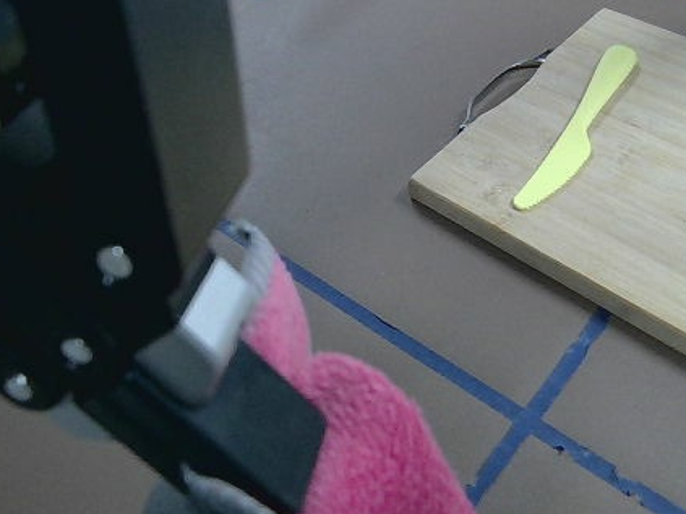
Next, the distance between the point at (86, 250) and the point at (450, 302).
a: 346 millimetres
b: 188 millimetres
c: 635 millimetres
a
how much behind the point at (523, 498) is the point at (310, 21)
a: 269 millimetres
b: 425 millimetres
a
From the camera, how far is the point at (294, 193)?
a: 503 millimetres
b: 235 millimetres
a
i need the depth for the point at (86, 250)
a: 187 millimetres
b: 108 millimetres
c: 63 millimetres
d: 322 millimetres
b
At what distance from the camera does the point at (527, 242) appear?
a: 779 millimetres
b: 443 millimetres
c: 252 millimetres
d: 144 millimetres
b
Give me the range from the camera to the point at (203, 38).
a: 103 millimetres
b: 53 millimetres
a
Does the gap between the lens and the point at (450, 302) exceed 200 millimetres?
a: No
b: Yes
b
